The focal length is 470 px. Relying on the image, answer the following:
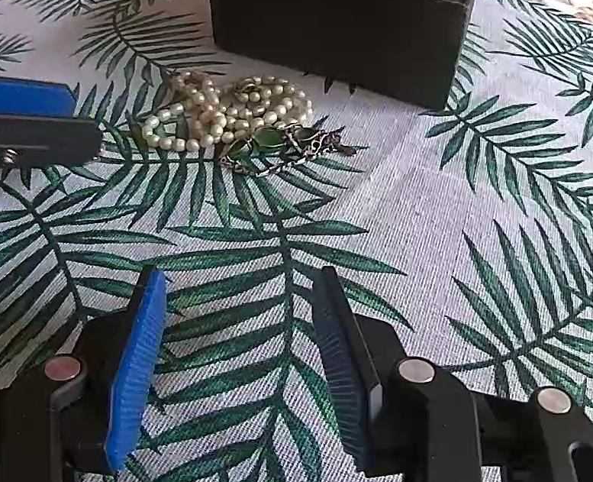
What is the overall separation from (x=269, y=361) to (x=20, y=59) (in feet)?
0.76

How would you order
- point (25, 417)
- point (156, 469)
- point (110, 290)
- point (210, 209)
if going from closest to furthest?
point (25, 417), point (156, 469), point (110, 290), point (210, 209)

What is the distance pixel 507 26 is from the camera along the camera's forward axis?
271mm

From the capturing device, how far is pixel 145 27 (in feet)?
0.82

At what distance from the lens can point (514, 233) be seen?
167 millimetres

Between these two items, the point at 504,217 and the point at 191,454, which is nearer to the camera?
the point at 191,454

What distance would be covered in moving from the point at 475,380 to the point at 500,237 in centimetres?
5.8

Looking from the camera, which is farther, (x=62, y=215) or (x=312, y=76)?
(x=312, y=76)

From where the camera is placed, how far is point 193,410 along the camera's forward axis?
124 millimetres

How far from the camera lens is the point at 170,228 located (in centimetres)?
16.3

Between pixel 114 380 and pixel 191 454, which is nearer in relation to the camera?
pixel 114 380

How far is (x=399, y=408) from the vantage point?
0.259 ft

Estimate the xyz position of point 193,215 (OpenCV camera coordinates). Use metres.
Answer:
(-0.037, -0.009, 0.167)

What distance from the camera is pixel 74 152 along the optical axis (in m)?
0.15

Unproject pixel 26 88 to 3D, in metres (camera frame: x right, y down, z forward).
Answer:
(-0.103, -0.055, 0.151)

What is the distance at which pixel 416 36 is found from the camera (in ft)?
0.60

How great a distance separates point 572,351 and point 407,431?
3.80 inches

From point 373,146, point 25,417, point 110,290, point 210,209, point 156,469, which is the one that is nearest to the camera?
point 25,417

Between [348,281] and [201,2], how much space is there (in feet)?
0.73

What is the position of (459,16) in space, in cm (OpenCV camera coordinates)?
(6.9, -8.8, 16.8)

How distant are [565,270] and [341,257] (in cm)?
8.7

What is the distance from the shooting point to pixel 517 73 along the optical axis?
23.6 cm

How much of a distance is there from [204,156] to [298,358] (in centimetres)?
9.3
